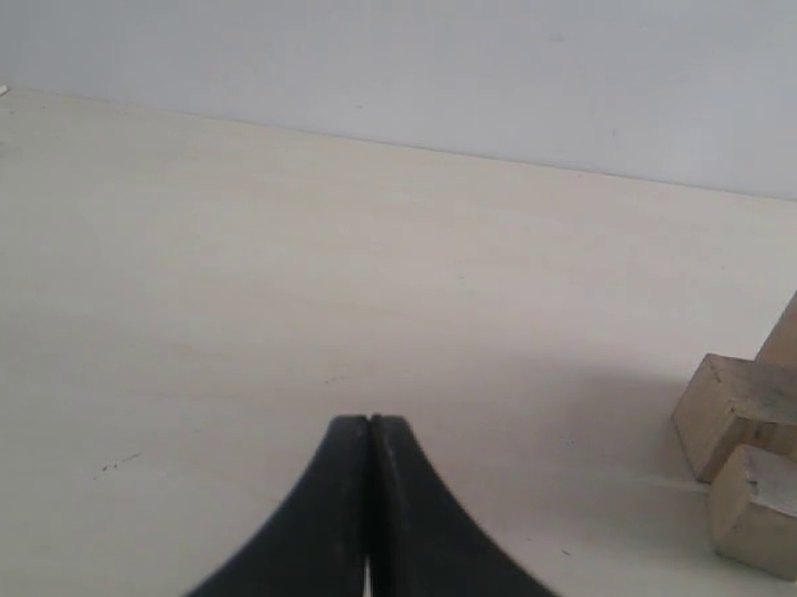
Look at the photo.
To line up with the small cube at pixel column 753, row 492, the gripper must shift right.
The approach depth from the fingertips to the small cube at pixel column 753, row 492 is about 147 mm.
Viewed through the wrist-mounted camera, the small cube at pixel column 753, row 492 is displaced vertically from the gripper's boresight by 118 mm down.
